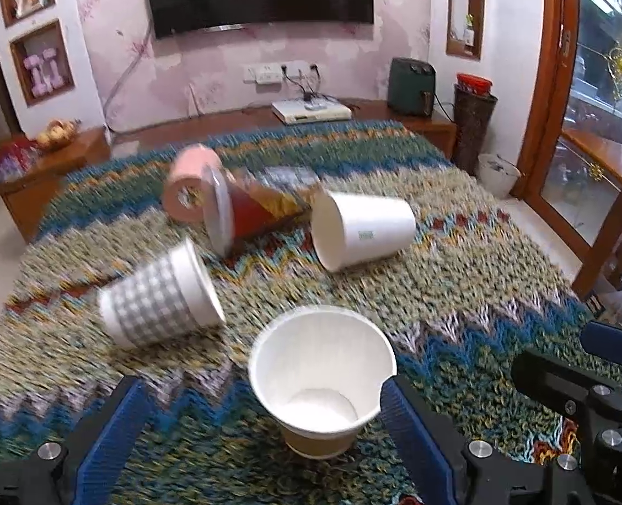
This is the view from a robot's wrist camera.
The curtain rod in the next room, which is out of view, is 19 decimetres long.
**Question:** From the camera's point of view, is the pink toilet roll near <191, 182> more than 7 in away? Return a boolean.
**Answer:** true

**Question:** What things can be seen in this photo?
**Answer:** There are several cups, a pink roll, a colourful patterned cover, a wall-mounted screen, a power strip, a white box, a dark bin and a glass door with a wooden frame.

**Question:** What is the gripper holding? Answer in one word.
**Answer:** Nothing

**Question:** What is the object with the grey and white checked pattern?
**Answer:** A paper cup

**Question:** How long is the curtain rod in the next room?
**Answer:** The curtain rod in the next room is 19 decimetres long.

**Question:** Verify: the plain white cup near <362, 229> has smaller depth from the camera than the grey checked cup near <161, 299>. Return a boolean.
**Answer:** false

